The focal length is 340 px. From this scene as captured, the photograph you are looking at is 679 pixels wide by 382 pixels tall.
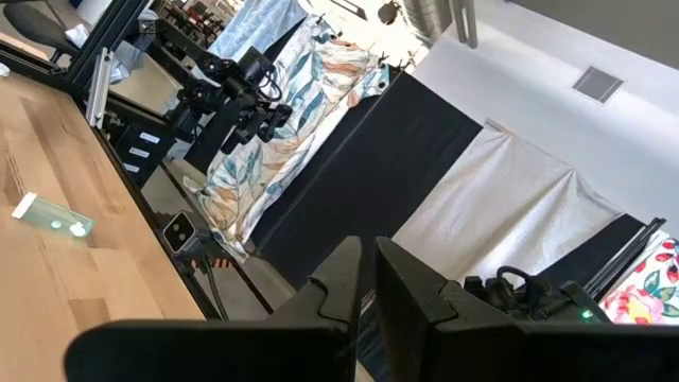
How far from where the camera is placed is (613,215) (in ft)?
5.848

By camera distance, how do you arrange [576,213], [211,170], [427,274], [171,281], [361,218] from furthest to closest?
[211,170], [361,218], [576,213], [171,281], [427,274]

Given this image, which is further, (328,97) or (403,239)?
(328,97)

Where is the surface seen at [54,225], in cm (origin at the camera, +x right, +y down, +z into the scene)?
(-29.4, 3.2, 34.8)

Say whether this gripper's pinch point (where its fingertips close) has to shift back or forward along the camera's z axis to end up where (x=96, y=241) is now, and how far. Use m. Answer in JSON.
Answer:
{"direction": "forward", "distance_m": 0.266}

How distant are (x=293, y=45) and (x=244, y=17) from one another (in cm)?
55.4

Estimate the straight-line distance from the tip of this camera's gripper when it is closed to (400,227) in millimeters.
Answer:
2103

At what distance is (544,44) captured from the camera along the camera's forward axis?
2488mm

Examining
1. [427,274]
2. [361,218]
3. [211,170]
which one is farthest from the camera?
[211,170]

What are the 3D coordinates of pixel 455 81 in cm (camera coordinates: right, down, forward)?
(89.0, -88.0, 267.2)

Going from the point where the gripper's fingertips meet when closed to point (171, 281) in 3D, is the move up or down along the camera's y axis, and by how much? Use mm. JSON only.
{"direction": "down", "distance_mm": 86}

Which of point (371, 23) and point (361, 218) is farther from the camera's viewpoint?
point (371, 23)

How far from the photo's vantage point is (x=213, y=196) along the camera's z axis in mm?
2691

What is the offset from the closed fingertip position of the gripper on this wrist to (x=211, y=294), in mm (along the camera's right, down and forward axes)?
(-179, 111, 335)

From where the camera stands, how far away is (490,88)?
2543mm

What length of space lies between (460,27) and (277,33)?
58.02 inches

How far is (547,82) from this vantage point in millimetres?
2399

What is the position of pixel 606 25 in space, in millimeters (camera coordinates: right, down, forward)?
(1762, -1118, 2262)

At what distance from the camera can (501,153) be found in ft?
6.815

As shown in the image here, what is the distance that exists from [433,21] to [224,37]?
178.4 cm

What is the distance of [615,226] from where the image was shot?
1764 mm

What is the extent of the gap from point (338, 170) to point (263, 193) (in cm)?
59.2

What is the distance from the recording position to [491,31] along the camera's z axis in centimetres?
268.3

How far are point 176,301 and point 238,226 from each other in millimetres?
2246

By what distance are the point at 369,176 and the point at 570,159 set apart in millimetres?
1299

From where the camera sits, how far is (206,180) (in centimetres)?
275.2

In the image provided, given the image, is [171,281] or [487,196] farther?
[487,196]
